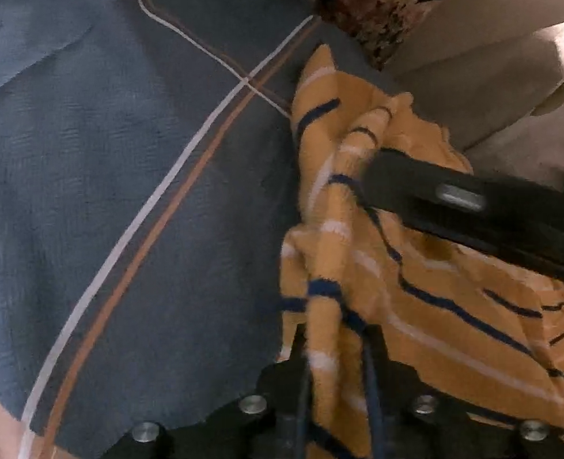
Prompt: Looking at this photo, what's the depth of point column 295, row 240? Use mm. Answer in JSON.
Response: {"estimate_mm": 137}

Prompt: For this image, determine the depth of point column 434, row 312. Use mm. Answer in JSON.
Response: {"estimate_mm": 148}

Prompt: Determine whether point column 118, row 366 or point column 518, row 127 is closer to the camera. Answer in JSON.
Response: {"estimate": "point column 118, row 366"}

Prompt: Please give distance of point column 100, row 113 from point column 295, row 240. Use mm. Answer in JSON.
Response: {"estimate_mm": 96}

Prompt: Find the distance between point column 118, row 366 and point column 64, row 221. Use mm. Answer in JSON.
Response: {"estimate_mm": 49}

